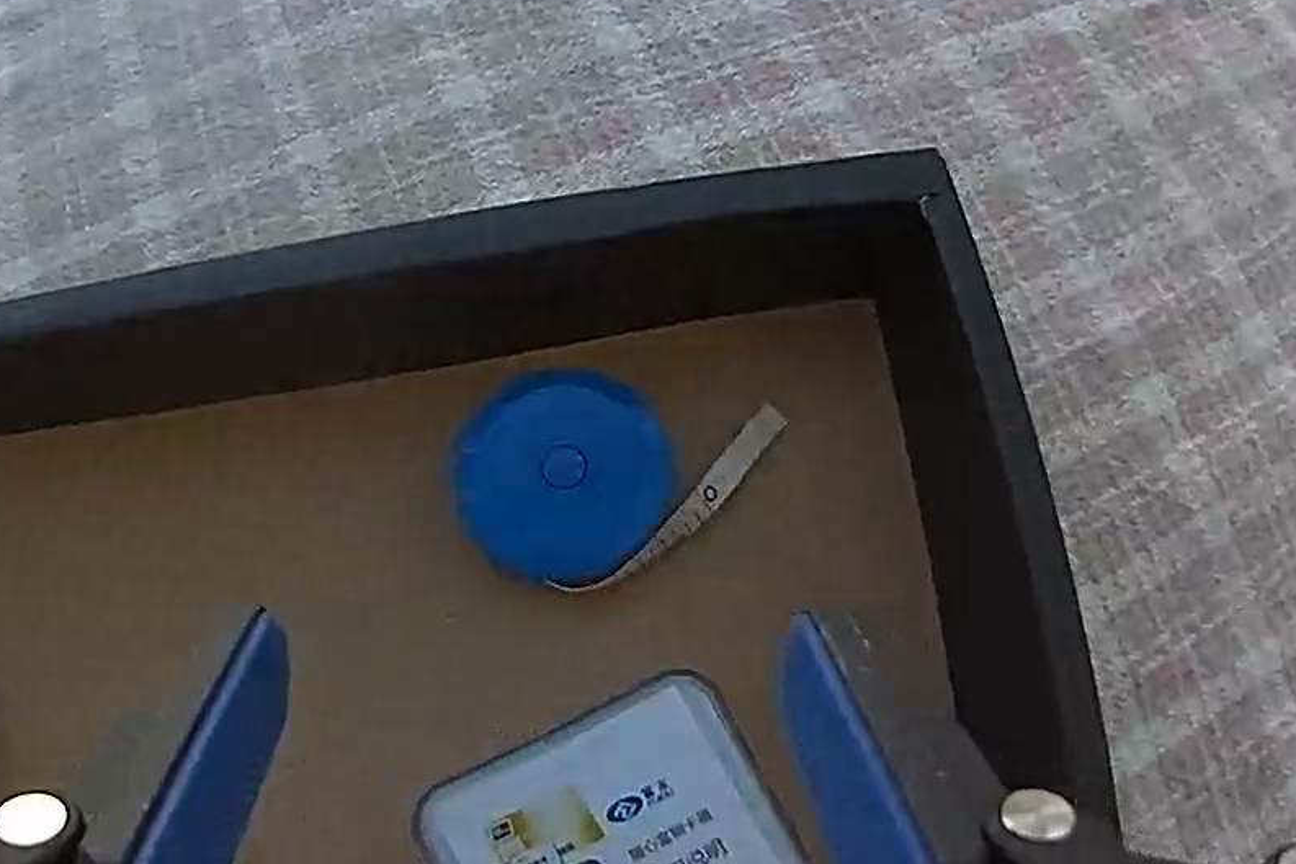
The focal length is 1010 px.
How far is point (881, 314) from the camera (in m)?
0.241
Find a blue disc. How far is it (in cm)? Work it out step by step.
Position in the image: (569, 459)
Opposite edges: (485, 552), (641, 397)
Span in pixels = sqrt((641 - 485)^2 + (552 - 397)^2) = 220 px
Physical span ≈ 5.0 cm
Distance = focal length * physical span / span in pixels = 1010 * 5.0 / 220 = 23.0 cm
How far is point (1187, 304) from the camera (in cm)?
24.3
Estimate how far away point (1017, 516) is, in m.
0.181
